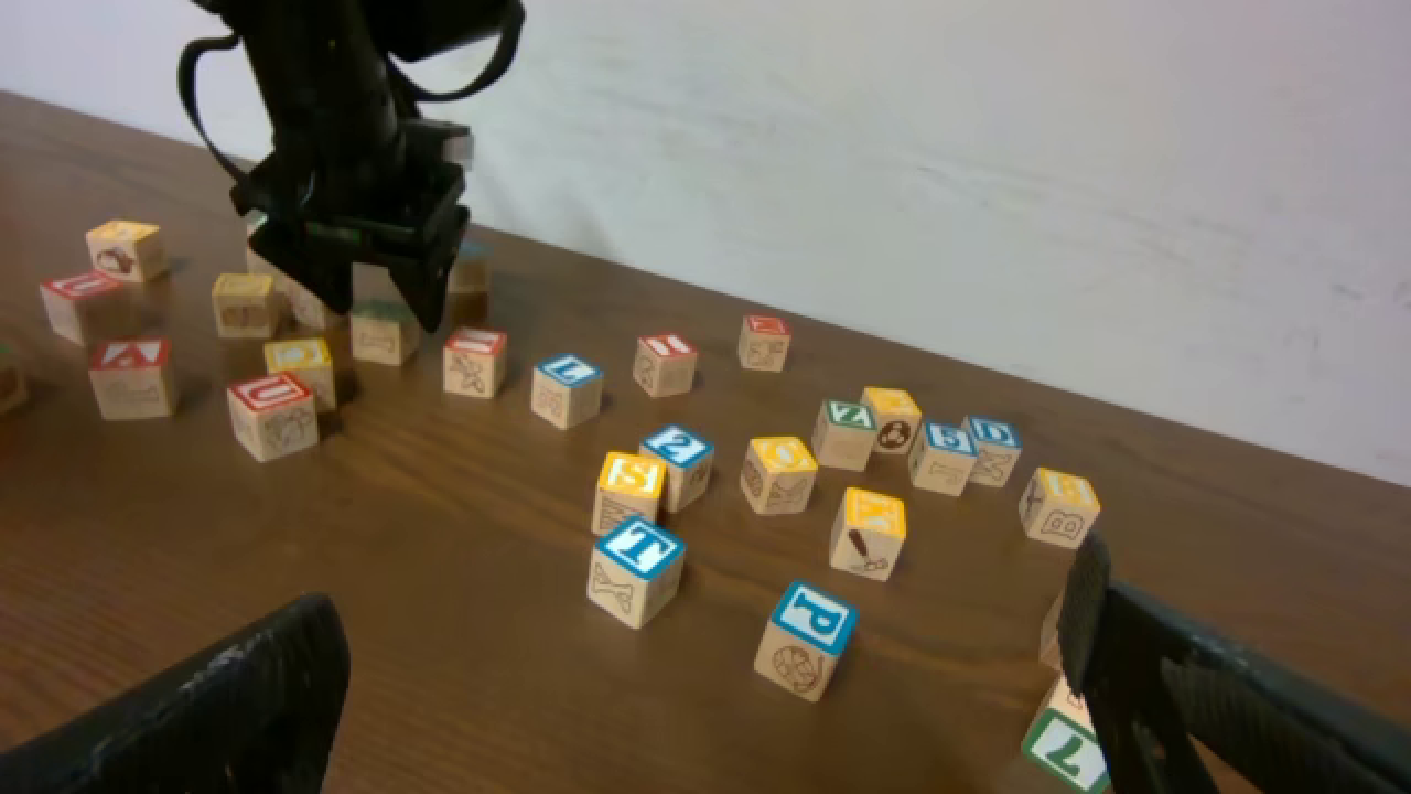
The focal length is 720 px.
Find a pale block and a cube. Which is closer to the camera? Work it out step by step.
Pale block: at (1061, 508), depth ≈ 40.3 cm
Cube: at (640, 552), depth ≈ 30.2 cm
Comparison: 30.2 < 40.3
Answer: cube
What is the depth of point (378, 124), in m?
0.337
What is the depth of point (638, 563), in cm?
29.6
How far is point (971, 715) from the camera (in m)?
0.301
